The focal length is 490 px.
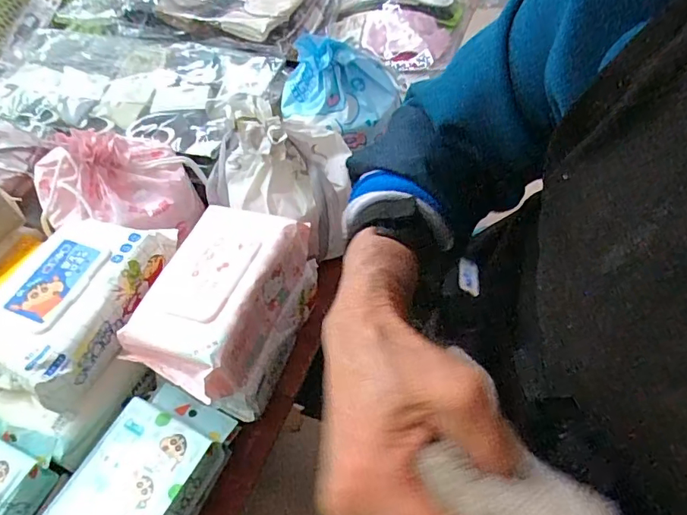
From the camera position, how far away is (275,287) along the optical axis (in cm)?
46.9

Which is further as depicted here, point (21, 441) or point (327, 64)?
point (327, 64)

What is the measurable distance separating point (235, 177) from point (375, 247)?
33.5 cm

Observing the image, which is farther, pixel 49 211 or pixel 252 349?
pixel 49 211

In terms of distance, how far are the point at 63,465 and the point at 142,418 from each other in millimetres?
88

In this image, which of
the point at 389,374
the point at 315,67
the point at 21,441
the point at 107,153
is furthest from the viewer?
the point at 315,67

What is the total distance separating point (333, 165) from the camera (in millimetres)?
567

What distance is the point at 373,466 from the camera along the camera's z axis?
0.183 meters

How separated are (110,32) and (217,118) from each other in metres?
0.346

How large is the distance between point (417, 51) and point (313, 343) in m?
0.444

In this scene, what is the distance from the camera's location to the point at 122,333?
1.415 feet

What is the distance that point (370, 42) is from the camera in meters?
0.730

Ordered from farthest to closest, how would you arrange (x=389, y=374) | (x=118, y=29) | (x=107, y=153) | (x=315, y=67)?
(x=118, y=29) > (x=315, y=67) > (x=107, y=153) > (x=389, y=374)

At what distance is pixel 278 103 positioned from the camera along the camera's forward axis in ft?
2.285

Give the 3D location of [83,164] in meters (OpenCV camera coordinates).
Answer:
(-0.292, -0.105, 0.551)

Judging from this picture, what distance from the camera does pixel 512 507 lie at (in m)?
0.178

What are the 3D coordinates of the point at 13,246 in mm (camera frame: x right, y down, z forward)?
(-388, -14, 581)

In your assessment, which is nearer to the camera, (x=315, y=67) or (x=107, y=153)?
(x=107, y=153)

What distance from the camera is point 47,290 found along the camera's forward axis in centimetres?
44.4

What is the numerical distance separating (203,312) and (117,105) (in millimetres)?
418

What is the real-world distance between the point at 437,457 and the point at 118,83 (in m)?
0.685

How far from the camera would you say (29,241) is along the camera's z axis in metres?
0.588

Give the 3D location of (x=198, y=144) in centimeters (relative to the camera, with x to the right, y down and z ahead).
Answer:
(-18.3, -14.3, 61.8)
